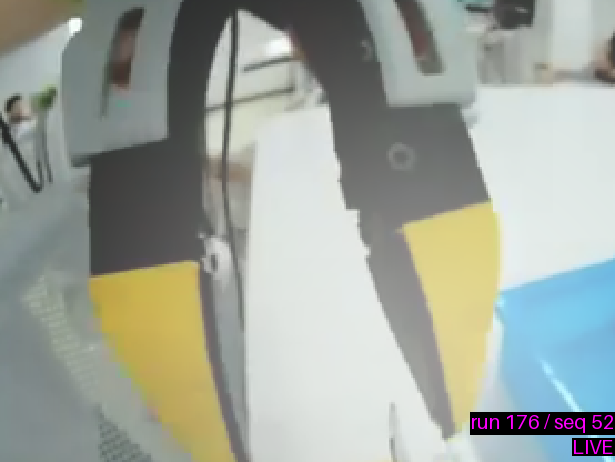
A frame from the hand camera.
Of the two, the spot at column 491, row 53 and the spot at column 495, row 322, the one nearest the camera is the spot at column 495, row 322.
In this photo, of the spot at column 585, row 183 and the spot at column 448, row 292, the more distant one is the spot at column 585, row 183.
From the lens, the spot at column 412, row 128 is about seventy-five millimetres away.
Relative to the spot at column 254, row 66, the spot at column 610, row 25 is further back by one thousand eight hundred nine millimetres.
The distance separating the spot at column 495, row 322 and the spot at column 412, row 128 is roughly one hundred ninety-three millimetres.
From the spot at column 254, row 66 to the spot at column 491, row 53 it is one thousand seven hundred twenty-two millimetres.
